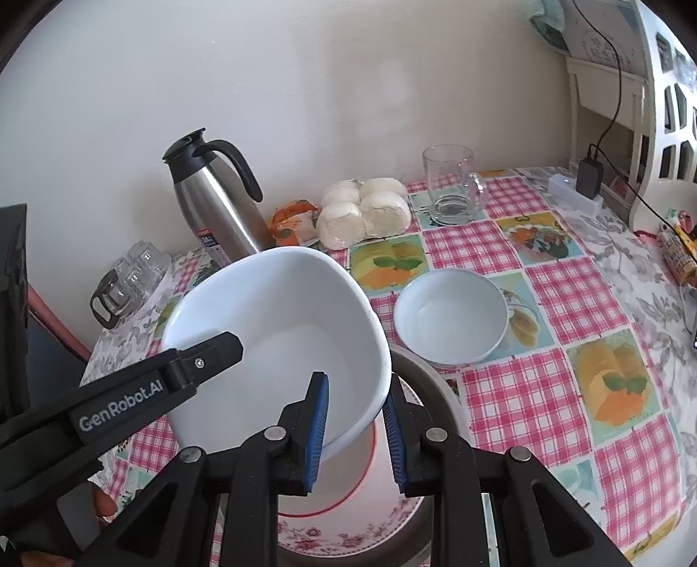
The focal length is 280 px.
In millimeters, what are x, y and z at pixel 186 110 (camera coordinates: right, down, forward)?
(-355, -392, 458)

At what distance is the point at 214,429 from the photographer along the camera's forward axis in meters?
0.121

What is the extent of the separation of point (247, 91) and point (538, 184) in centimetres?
61.7

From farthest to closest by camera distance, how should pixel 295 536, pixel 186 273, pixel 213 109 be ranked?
pixel 186 273, pixel 213 109, pixel 295 536

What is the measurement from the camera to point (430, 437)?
0.228 feet

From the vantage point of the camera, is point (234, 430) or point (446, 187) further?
point (446, 187)

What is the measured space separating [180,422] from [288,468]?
0.075 m

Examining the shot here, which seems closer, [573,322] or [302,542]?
[302,542]

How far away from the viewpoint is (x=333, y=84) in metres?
0.455

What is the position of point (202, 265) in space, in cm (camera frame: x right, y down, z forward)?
(-33.6, -4.6, 58.8)

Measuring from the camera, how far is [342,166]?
58.1 centimetres

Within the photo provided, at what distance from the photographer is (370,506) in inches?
6.61

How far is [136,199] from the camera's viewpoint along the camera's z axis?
0.585m

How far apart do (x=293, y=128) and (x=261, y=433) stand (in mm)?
586

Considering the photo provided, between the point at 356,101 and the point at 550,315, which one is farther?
the point at 356,101

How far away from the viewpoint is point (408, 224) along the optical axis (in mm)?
434

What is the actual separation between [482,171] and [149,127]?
0.772 meters

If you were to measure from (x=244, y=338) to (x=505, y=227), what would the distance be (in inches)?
16.14

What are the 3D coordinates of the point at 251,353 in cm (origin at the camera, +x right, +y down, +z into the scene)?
(-6.0, 4.2, 16.3)

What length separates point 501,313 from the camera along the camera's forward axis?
0.800ft

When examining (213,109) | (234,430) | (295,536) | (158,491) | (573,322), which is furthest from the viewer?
(213,109)

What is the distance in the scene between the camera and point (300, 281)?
0.148 m

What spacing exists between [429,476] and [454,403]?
0.148 meters
